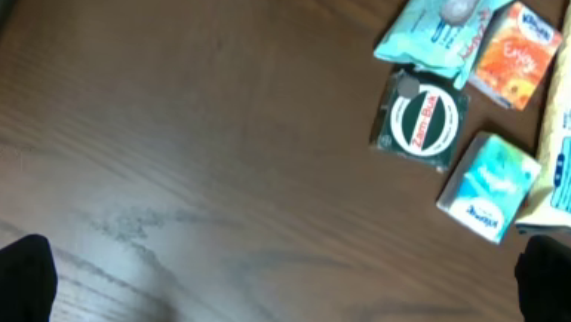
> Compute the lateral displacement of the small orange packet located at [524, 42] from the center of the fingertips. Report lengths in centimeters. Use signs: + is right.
19.2
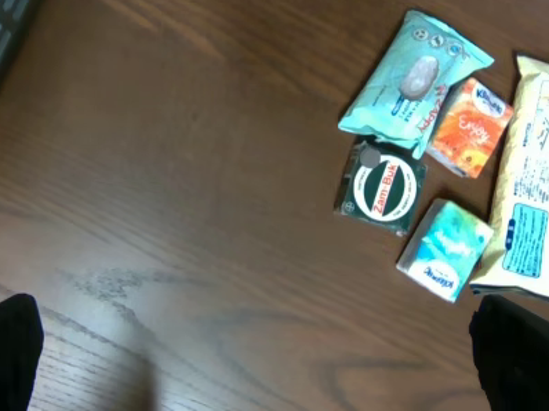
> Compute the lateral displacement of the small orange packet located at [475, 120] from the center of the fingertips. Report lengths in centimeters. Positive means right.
18.9
